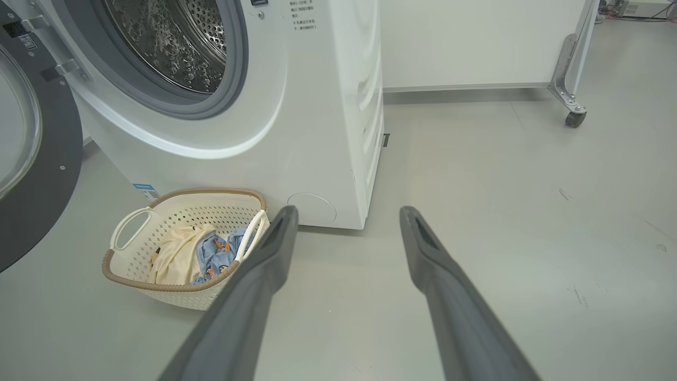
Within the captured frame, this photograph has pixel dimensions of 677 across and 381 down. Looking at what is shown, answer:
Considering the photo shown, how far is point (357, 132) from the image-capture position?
45.9 centimetres

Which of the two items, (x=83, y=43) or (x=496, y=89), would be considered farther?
(x=496, y=89)

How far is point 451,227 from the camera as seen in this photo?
0.57m

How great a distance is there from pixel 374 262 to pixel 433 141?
485 millimetres

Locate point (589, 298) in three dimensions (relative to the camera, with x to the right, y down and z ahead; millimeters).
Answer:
(432, 155, 416)

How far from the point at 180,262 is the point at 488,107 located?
1.06m

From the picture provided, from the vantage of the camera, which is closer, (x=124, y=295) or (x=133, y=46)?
(x=133, y=46)

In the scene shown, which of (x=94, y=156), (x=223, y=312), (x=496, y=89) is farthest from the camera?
(x=94, y=156)

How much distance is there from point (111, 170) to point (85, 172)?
132mm

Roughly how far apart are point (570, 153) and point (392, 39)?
63.3 cm

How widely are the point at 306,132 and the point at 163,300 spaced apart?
1.365 feet

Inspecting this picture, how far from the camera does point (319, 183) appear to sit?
48.9 centimetres

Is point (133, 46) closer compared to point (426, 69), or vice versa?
point (133, 46)

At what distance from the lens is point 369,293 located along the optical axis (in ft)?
1.61

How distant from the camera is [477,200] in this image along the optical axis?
616 millimetres

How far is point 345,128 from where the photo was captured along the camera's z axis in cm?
39.7

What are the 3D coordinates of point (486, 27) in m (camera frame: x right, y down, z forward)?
(0.458, -0.550, 0.766)

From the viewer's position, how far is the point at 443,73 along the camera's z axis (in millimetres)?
878

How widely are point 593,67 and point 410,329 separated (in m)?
1.40

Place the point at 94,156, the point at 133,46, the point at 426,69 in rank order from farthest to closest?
the point at 94,156
the point at 426,69
the point at 133,46

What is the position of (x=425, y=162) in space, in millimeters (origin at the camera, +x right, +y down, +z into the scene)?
(256, -133, 747)

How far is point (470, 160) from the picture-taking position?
2.383ft

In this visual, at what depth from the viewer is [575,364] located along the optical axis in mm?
356
